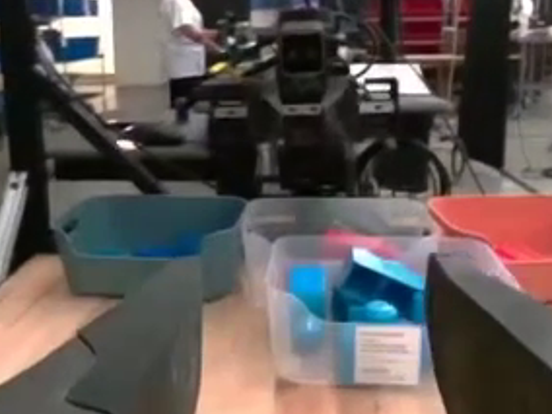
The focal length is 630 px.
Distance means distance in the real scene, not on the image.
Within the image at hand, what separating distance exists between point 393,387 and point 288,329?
9.5 centimetres

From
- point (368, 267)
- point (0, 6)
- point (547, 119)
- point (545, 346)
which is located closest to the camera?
point (545, 346)

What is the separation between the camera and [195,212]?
75.3 centimetres

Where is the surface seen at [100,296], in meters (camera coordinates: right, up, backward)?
(-0.188, -0.095, -0.669)

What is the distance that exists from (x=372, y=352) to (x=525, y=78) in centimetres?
555.3

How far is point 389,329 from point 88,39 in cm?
465.2

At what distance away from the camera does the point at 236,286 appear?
698 millimetres

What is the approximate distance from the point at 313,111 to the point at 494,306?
52.7 cm

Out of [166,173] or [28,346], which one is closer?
[28,346]

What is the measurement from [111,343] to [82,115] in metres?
0.715

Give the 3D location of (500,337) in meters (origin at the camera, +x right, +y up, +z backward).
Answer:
(0.027, -0.016, -0.078)

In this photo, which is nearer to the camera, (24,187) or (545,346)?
(545,346)

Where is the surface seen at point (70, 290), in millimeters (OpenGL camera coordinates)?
(-222, -90, -674)

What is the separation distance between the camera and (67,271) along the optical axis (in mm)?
662

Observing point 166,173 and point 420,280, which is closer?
point 420,280

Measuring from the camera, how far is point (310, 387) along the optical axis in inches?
20.03

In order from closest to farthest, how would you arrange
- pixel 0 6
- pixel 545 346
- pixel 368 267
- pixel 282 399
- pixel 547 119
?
1. pixel 545 346
2. pixel 282 399
3. pixel 368 267
4. pixel 0 6
5. pixel 547 119

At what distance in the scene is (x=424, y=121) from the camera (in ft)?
3.717

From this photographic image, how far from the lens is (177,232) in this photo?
0.763 meters

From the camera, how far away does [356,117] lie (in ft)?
2.034

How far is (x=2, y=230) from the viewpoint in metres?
0.736

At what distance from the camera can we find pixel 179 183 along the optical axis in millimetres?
795
